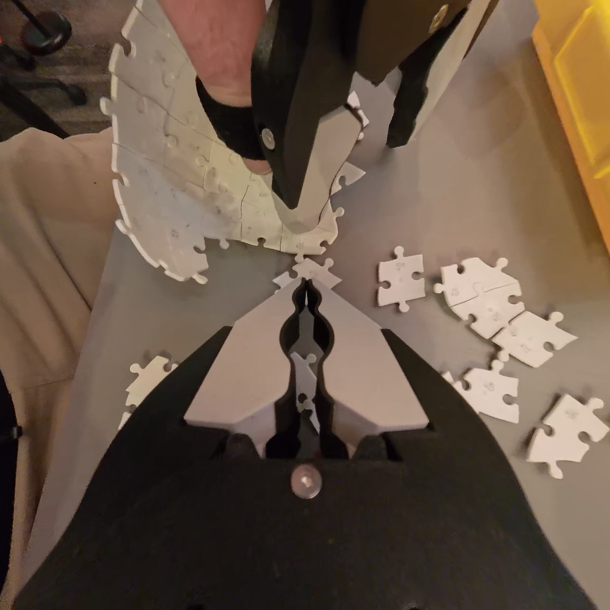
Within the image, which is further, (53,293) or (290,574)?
(53,293)

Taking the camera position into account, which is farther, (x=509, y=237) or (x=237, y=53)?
(x=509, y=237)

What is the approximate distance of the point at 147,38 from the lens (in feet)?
0.334

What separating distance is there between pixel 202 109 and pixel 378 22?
11.3 centimetres

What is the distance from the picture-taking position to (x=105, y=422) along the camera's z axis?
15.9 cm

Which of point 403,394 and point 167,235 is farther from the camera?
point 167,235

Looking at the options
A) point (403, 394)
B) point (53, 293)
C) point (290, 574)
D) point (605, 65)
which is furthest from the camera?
point (53, 293)

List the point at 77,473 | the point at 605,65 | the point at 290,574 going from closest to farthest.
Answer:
1. the point at 290,574
2. the point at 605,65
3. the point at 77,473

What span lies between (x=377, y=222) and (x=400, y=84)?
69 millimetres

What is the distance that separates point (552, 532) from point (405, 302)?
0.430ft

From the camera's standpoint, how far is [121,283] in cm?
17.8

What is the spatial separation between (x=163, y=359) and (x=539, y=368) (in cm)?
21.9

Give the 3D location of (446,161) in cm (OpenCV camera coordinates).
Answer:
(9.4, -9.6, 17.0)

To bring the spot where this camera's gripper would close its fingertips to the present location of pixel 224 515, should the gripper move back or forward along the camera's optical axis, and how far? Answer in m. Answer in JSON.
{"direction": "back", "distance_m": 0.108}

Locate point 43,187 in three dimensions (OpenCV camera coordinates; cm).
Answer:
(-23.5, -10.5, 22.9)

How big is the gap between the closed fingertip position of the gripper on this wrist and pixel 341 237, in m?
0.040

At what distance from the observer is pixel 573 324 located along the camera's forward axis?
0.142 metres

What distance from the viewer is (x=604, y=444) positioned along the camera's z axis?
129 mm

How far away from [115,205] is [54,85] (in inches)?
58.90

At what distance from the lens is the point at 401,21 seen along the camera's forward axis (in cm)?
6.1

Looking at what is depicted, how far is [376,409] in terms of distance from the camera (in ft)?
0.220

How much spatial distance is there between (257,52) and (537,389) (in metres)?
0.189

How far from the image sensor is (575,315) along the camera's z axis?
0.143 m

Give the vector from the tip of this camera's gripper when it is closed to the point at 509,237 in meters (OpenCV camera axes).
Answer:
(0.124, -0.026, 0.003)

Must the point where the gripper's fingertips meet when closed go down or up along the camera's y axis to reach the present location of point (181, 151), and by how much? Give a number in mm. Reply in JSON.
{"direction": "up", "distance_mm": 66}

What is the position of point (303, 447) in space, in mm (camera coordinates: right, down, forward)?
(-1, 80, 144)

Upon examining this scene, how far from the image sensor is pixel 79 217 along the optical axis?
234mm
